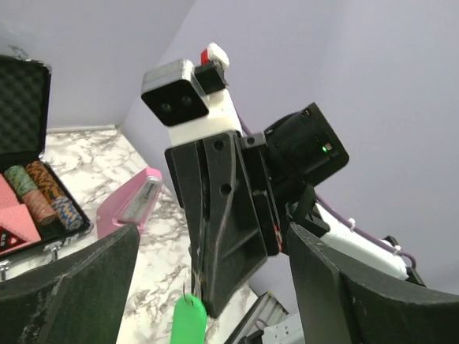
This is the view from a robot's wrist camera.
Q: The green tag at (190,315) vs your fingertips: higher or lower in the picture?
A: Lower.
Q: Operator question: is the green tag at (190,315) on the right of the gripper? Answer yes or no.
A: No.
